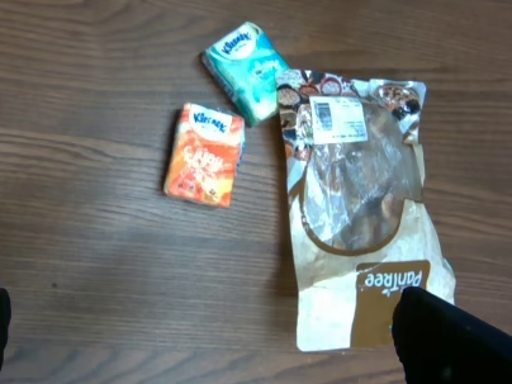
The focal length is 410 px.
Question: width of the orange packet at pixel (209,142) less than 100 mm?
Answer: yes

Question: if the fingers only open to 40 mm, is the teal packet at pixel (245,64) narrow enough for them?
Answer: no

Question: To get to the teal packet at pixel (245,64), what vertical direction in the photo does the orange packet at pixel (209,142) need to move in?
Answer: up

